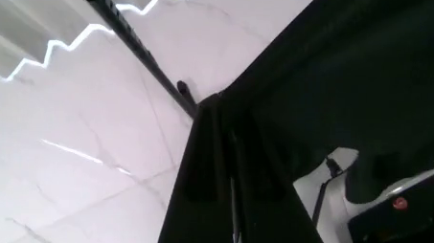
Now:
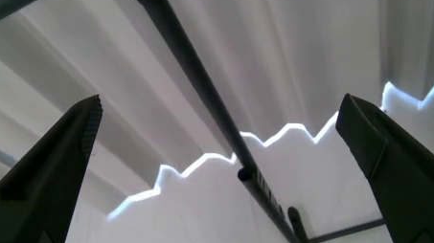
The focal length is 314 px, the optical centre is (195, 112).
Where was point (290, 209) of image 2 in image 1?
[179, 82]
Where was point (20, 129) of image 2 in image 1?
out of view
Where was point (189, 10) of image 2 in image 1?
out of view
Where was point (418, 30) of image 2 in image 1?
out of view
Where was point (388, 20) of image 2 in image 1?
out of view
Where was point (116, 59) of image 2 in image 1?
out of view
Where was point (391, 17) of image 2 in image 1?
out of view
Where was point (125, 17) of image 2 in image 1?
out of view
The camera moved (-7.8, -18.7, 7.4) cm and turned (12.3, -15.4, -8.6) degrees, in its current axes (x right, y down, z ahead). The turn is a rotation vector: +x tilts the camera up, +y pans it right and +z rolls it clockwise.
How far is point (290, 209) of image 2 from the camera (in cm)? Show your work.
In image 1: (179, 82)
Lens distortion: small
With the camera's turn undone = (179, 82) rotated by (-12.3, 15.4, 8.6) degrees = (264, 154)
Shift in y = 154 - 209 = -55 px
Pixels from centre = 154 - 112 = 42 px
Depth = (focal length * move down - pixels from centre * move ahead) / shift = (314 * (-18.7) - 42 * 7.4) / (-55) = (-5871.8 - 310.8) / (-55) = -6182.6 / (-55) = 112.4 cm
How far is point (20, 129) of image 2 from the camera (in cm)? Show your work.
In image 1: out of view, so can't triangulate
Estimated depth ≈ 99.4 cm
